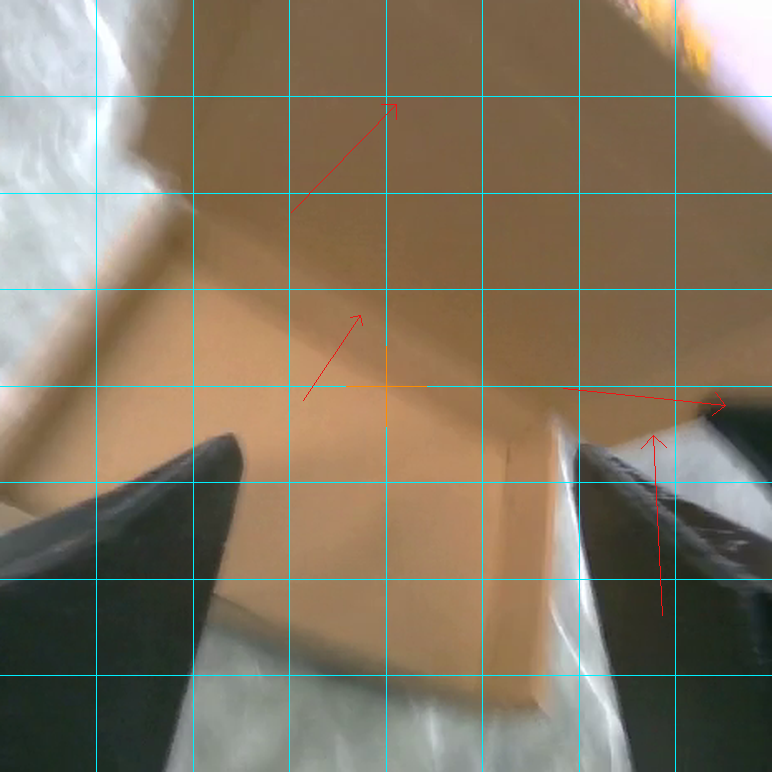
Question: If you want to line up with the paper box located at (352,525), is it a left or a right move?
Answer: left

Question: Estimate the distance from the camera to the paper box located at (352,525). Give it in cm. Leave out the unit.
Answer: 27.0

